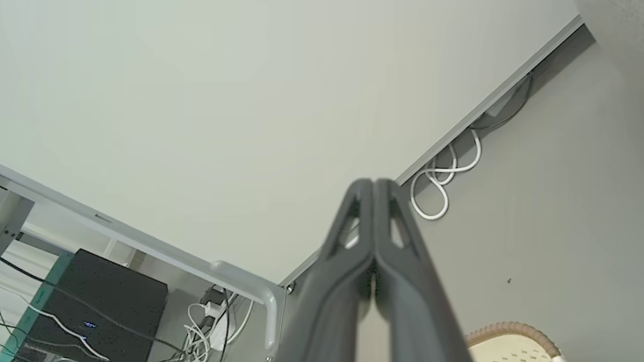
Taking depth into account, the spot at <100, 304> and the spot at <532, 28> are 2099 millimeters apart.
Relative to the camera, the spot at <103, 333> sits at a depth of 1861 millimeters.
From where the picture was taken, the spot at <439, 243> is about 786 millimeters away.
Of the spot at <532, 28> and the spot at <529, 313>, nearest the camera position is the spot at <529, 313>.
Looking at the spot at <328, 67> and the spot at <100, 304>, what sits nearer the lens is the spot at <328, 67>.
